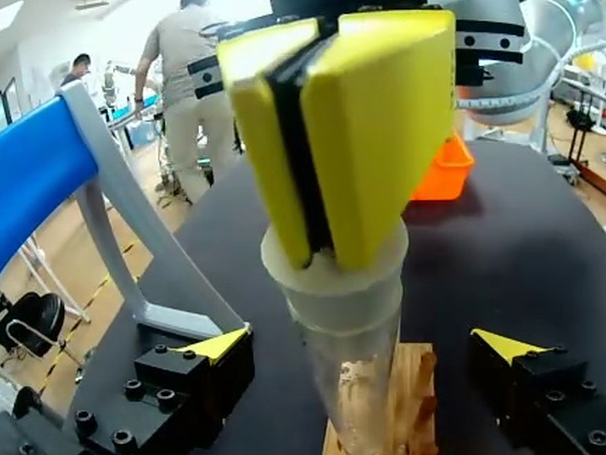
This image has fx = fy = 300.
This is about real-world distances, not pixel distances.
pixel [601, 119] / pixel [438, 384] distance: 4.642m
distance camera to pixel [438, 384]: 0.208m
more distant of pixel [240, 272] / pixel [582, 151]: pixel [582, 151]
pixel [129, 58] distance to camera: 3.917m
